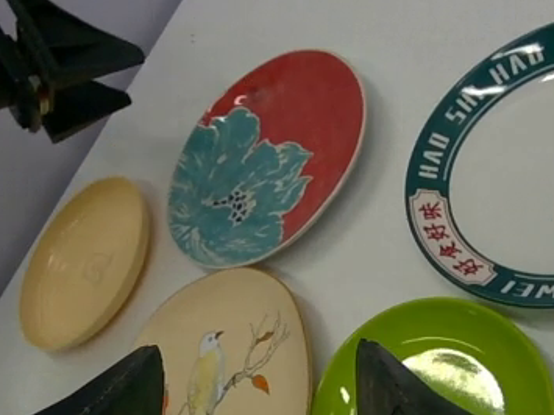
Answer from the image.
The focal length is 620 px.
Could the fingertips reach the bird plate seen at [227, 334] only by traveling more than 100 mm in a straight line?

Yes.

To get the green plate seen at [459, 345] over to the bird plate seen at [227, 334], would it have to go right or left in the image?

Left.

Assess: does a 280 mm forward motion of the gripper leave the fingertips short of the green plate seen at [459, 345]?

No.

